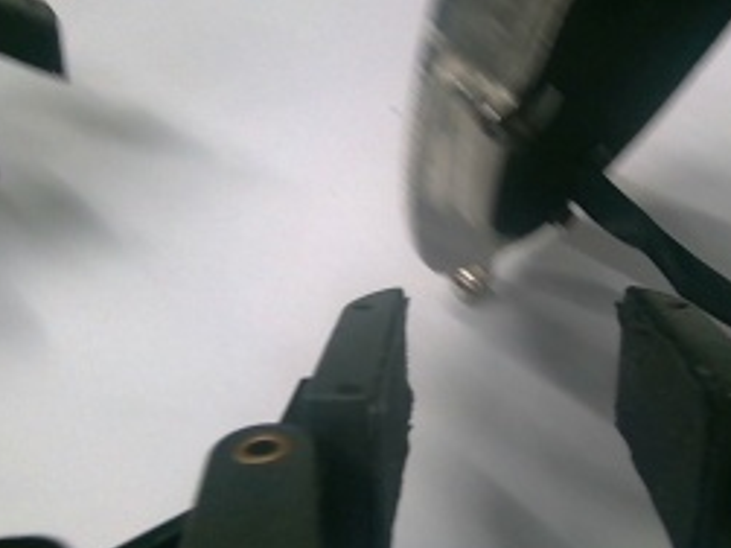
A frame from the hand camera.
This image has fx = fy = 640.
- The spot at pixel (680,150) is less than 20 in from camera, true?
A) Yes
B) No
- A)
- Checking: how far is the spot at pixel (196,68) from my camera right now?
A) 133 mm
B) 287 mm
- B)
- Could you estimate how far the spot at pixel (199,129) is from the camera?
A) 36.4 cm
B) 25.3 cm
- B)
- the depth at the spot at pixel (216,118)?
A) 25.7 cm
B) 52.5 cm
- A)
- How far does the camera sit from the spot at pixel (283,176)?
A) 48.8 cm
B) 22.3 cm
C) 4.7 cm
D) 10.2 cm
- B)
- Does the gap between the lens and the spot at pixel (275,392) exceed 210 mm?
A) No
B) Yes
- A)
